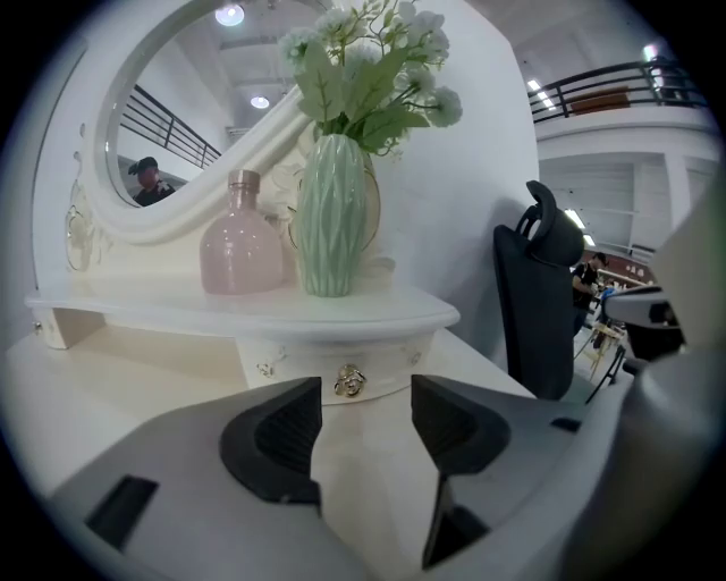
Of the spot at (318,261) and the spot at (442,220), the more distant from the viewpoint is the spot at (442,220).
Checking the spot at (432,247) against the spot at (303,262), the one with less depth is the spot at (303,262).
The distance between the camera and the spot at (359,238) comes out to 128 mm.
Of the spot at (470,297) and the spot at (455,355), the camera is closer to the spot at (455,355).
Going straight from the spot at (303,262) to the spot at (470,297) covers 404 mm.
